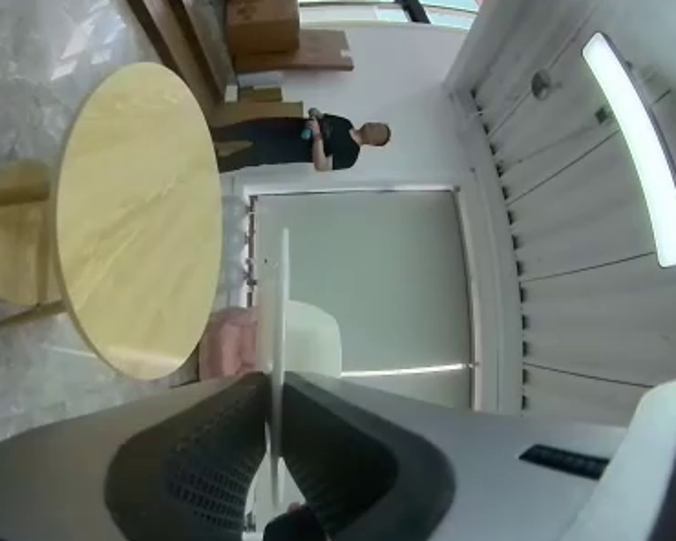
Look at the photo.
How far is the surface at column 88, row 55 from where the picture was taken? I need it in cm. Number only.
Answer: 65.6
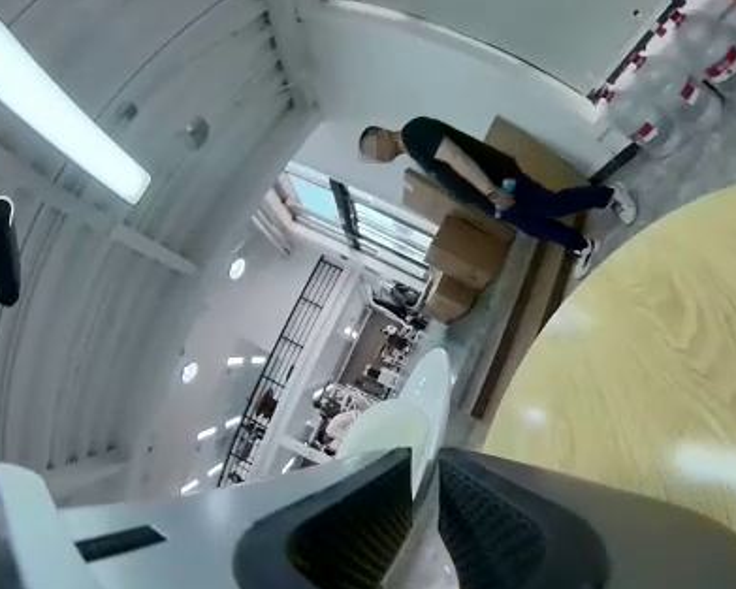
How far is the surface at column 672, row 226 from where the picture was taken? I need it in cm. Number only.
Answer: 19.8
